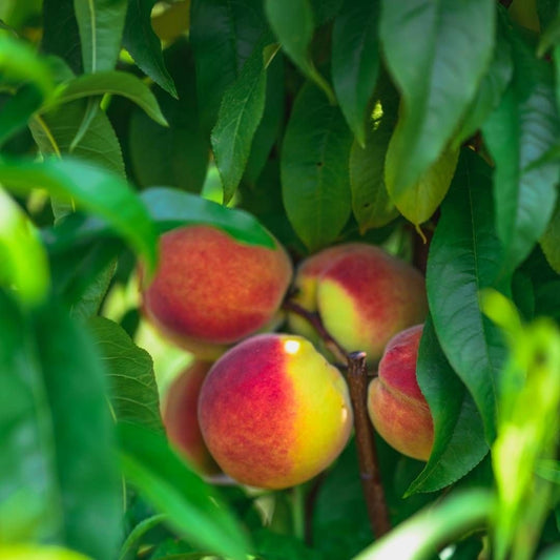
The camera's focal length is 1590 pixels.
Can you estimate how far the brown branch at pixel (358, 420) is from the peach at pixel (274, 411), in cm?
It comes to 5 cm.
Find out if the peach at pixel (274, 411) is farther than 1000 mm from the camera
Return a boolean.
False
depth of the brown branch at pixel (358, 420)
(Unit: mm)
I'd estimate 734 mm.
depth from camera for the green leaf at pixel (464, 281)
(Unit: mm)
I'd say 647 mm.
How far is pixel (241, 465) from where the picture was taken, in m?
Estimated at 0.73 m.
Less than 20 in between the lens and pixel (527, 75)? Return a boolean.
False
